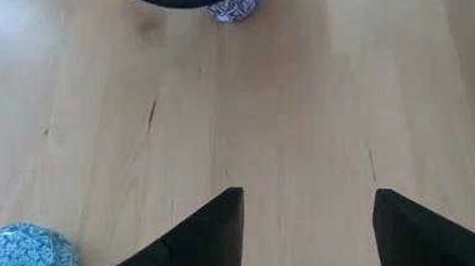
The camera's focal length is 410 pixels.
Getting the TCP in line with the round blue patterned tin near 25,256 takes 6.2 inches left and 3.7 inches down.
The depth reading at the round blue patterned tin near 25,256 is 9.3 inches.
